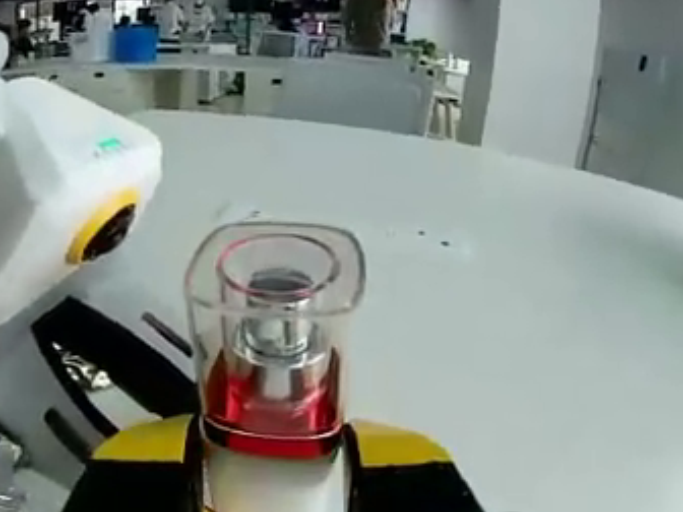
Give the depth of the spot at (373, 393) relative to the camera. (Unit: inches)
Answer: About 11.0 inches.
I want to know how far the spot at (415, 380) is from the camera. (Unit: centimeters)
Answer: About 29.4 centimeters.
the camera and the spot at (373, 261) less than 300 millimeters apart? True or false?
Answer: False.
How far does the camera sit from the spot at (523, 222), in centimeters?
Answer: About 59.0 centimeters.
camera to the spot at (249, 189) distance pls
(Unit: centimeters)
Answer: About 56.8 centimeters.
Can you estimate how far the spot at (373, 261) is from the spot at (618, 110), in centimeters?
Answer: About 292.2 centimeters.
